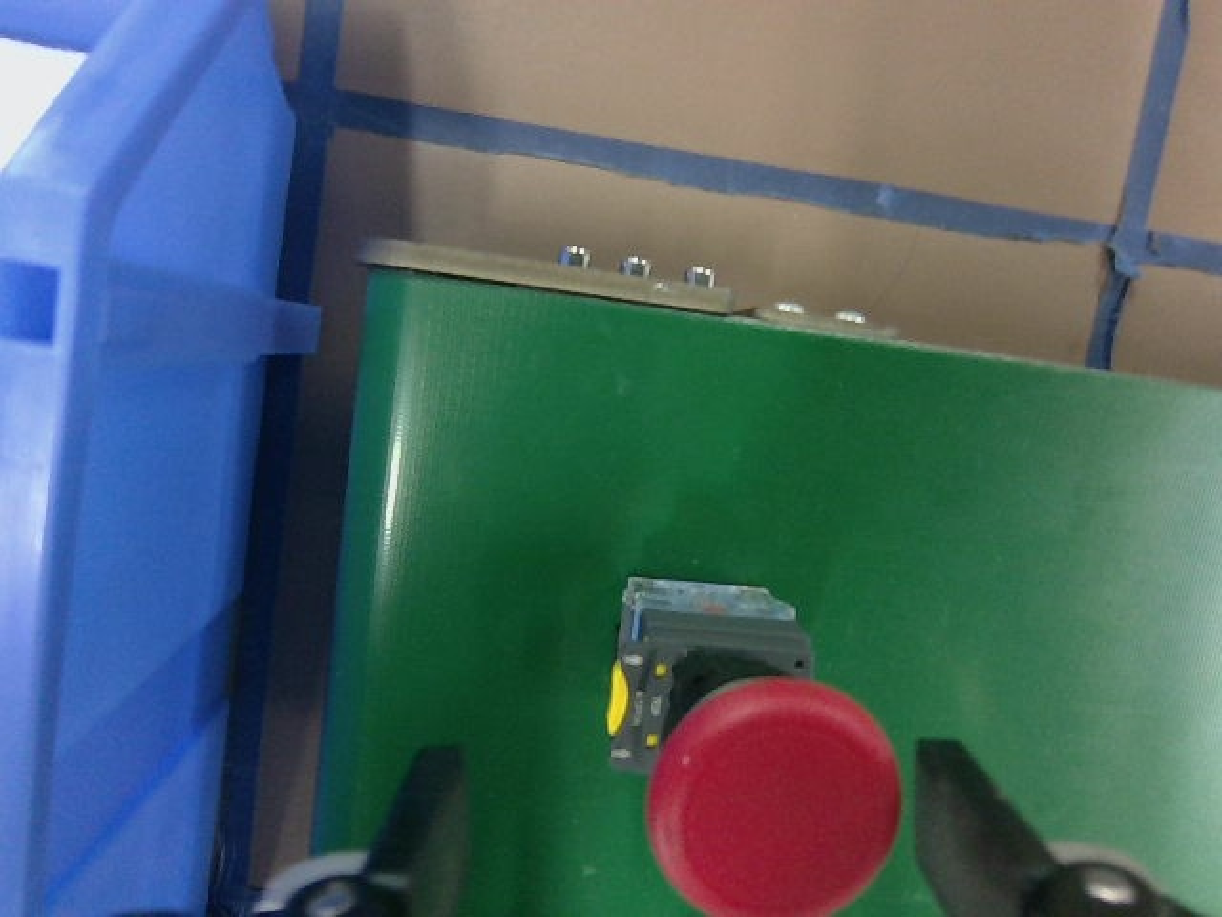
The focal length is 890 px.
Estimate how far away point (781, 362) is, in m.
0.196
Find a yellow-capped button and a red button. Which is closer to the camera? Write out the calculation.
Yellow-capped button: pixel (617, 707), depth: about 18.4 cm
Red button: pixel (774, 788), depth: about 14.0 cm
Depths: 14.0 < 18.4
Closer: red button
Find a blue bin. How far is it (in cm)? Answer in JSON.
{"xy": [134, 774], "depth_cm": 19.0}
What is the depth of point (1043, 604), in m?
0.211
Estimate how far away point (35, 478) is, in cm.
11.8
